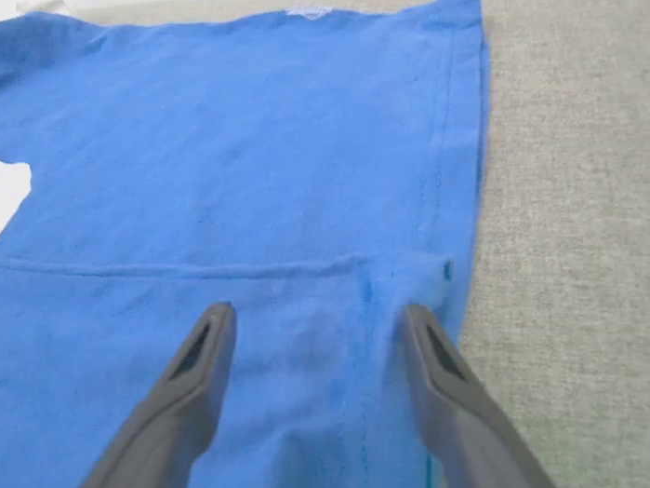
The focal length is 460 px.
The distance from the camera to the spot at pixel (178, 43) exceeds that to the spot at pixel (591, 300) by 12.2 cm.
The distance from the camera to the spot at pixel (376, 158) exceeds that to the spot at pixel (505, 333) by 4.4 cm.
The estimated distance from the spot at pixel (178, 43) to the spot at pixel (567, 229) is 22.1 cm.
